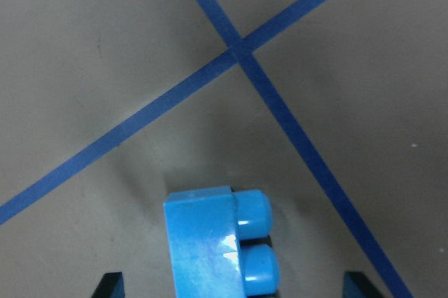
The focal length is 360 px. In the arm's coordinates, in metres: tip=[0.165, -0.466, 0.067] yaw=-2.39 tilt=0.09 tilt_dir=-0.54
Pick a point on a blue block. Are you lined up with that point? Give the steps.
Blue block: at (222, 276)
Where the gripper would land: (233, 255)
Gap right in the picture: about -0.006 m
Gap up in the picture: about -0.012 m
Picture right, in the arm's axes = (cos(yaw), sin(yaw)) = (cos(-2.39), sin(-2.39)) = (-0.731, -0.683)
Picture up, in the arm's axes = (-sin(yaw), cos(yaw)) = (0.683, -0.731)
Move = gap right * picture right + gap up * picture up = -0.006 * (-0.731, -0.683) + (-0.012) * (0.683, -0.731) = (-0.004, 0.013) m
New position = tip + move = (0.165, -0.466) + (-0.004, 0.013) = (0.161, -0.453) m
Length of the move = sqrt((-0.004)^2 + 0.013^2) = 0.014 m
Lined up (within 0.02 m)? 0.014 < 0.02, so yes
